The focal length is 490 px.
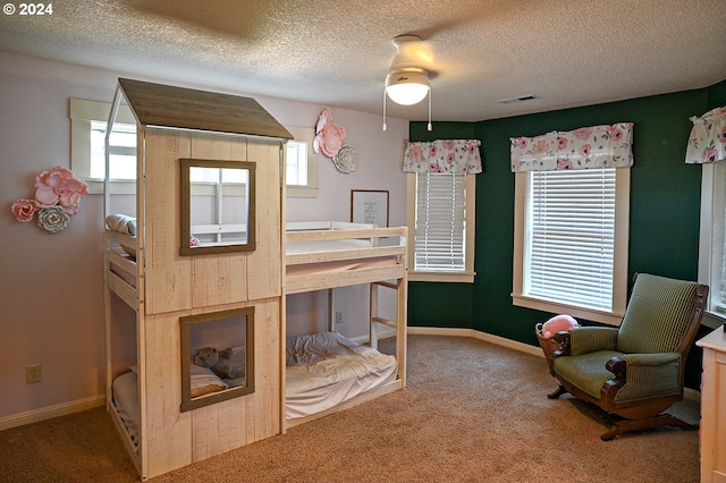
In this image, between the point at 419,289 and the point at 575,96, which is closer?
the point at 575,96

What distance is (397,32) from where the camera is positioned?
8.34 ft

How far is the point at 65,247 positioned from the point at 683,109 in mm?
4535

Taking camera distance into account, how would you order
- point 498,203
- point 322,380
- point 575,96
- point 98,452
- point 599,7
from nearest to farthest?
point 599,7 → point 98,452 → point 322,380 → point 575,96 → point 498,203

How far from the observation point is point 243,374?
131 inches

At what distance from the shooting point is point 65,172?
123 inches

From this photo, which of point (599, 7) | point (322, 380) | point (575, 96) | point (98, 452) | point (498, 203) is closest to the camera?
point (599, 7)

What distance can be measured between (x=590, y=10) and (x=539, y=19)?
23 cm

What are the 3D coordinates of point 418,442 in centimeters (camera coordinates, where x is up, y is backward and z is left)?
(-122, -294, -33)

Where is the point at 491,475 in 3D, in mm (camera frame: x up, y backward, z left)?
(-1246, -2588, -685)

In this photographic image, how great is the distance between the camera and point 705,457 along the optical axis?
2.40 metres

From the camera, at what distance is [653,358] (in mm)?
2971

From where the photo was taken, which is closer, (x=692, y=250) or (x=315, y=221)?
(x=692, y=250)

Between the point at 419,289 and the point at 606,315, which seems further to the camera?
the point at 419,289

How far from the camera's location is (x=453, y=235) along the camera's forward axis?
17.1ft

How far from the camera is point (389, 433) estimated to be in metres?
3.06

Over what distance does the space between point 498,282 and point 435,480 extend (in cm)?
279

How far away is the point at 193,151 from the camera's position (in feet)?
8.46

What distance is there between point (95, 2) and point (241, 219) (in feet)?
6.65

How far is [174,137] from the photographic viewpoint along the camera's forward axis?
99.0 inches

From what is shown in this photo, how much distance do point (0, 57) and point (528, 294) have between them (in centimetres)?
453

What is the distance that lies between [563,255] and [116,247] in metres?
3.73

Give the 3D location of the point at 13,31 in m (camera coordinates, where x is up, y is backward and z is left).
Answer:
(1.11, -2.57, 1.85)
